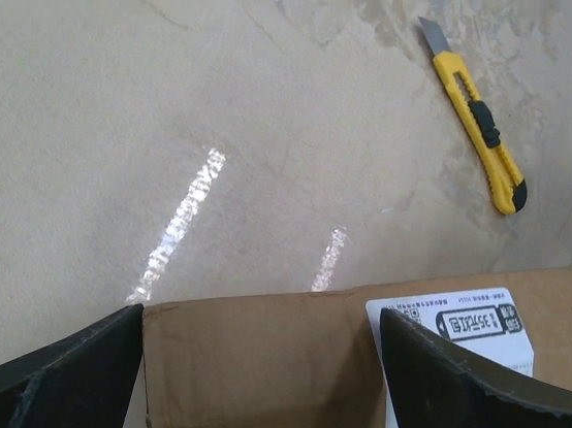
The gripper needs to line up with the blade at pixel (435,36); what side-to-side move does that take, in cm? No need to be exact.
12 centimetres to the right
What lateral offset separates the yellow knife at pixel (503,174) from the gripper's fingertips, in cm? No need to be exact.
17 centimetres to the right
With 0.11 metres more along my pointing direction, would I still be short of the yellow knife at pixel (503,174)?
yes
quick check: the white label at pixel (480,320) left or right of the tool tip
right
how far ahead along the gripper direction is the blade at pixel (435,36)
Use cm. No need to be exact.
23 centimetres
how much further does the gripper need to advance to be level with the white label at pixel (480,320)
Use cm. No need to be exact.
1 centimetre
